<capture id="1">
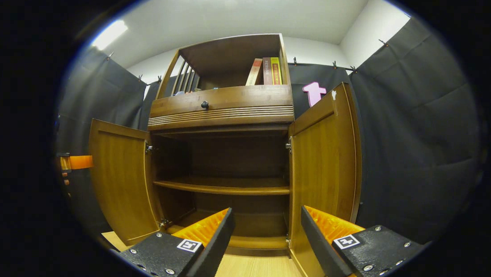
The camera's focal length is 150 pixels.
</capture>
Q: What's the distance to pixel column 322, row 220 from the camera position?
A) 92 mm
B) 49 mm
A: A) 92 mm
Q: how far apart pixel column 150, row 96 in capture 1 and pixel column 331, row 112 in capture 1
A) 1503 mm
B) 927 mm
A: A) 1503 mm
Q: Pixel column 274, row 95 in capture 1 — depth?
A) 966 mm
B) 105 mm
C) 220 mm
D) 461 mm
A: D) 461 mm
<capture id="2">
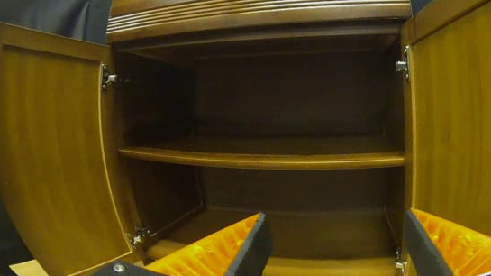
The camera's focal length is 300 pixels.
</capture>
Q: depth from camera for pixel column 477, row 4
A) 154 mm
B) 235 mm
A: A) 154 mm
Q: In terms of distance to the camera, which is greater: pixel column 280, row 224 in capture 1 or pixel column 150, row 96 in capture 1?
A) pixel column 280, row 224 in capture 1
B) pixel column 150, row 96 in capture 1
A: B) pixel column 150, row 96 in capture 1
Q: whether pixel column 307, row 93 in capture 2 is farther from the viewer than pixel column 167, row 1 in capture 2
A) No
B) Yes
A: B) Yes
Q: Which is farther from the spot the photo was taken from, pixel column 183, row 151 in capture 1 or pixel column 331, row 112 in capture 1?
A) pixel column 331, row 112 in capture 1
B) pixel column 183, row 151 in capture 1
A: B) pixel column 183, row 151 in capture 1
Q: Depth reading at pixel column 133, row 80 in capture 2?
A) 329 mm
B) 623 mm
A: B) 623 mm
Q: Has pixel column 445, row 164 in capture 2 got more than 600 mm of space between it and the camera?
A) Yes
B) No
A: B) No
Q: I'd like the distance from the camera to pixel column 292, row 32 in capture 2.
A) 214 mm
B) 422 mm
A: B) 422 mm
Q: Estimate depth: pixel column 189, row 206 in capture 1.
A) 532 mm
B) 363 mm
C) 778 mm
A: C) 778 mm
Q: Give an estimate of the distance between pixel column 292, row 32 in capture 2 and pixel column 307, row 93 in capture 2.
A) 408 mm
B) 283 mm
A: A) 408 mm
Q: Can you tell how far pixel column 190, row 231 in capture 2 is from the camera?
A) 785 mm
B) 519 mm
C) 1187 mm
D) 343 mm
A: A) 785 mm
